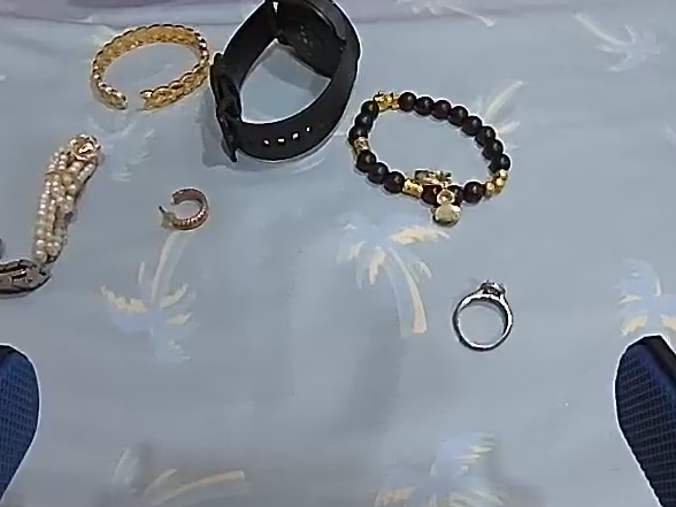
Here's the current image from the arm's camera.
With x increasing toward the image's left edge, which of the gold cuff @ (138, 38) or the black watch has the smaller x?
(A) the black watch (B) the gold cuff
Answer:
A
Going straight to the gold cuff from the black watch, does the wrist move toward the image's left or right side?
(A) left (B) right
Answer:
A
